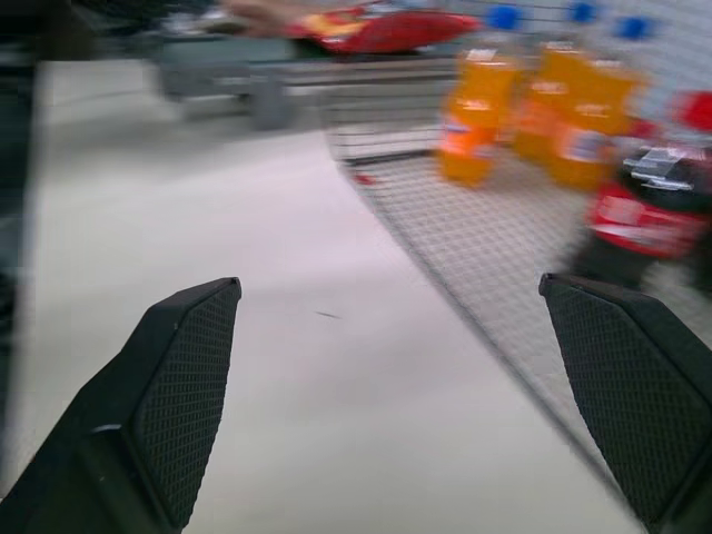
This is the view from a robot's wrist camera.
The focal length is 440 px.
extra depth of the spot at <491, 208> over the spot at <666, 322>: 360 mm
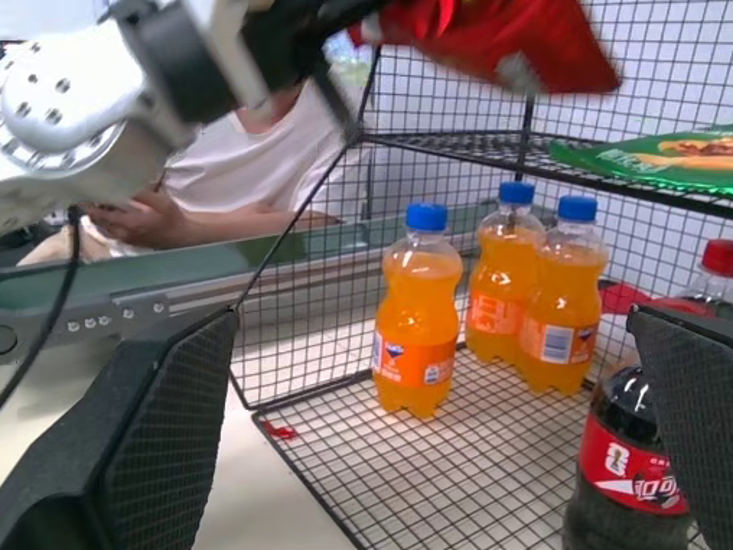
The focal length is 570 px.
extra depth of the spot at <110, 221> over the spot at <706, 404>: 753 mm
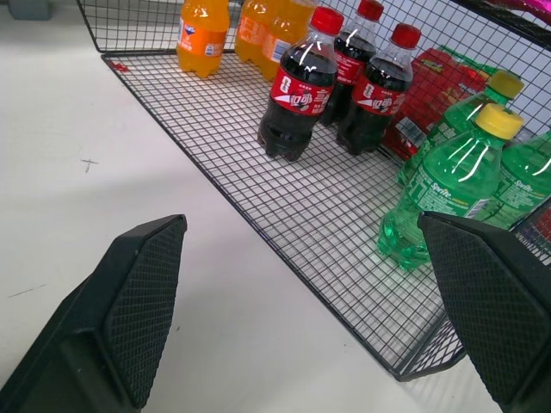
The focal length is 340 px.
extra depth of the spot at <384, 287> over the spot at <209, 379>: 102 mm
